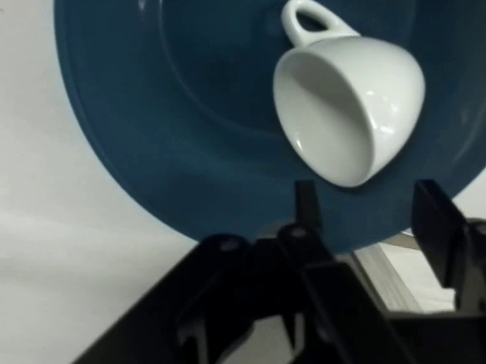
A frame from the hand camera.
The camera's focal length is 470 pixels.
Query: Looking at the white teacup at [349, 79], how wide is it?
Result: 0.062 meters
Query: How far off is the white teacup at [349, 79] from whoever took this picture?
Result: 0.178 meters
